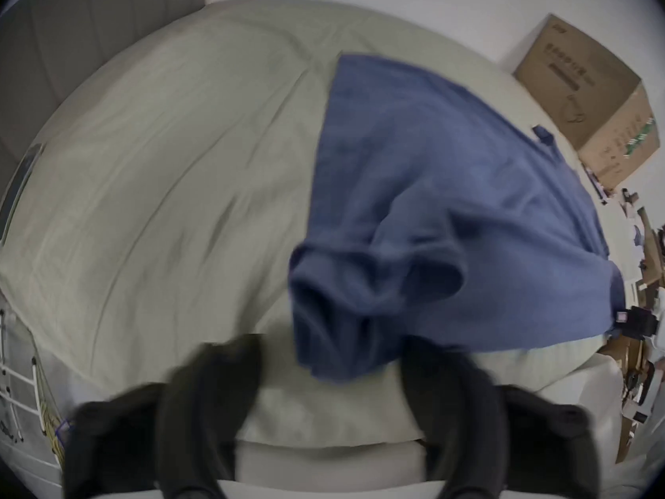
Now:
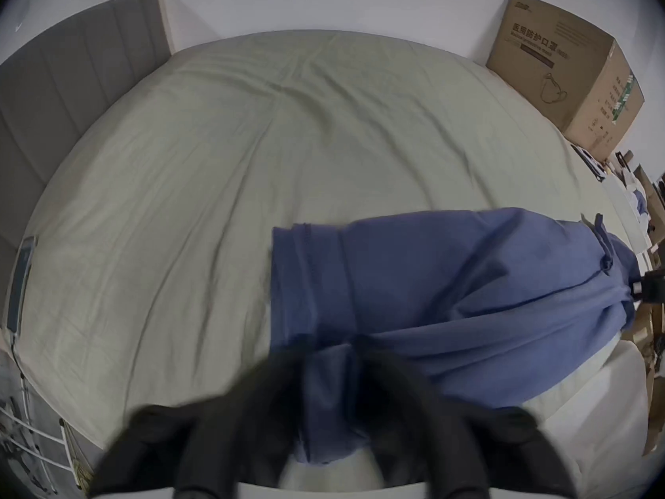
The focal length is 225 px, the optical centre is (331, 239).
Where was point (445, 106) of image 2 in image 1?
[470, 97]
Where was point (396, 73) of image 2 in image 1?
[429, 58]
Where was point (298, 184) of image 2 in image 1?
[332, 121]
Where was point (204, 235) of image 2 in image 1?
[231, 146]
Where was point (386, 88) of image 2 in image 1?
[419, 67]
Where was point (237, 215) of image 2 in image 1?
[269, 134]
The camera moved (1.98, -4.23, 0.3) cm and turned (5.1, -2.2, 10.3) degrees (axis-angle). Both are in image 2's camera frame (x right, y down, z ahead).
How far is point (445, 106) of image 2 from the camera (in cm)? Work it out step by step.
In image 1: (470, 97)
Lens distortion: too large to triangulate
Depth ≈ 31.6 cm
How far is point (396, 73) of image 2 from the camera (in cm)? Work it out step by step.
In image 1: (429, 58)
Lens distortion: too large to triangulate
Depth ≈ 38.1 cm
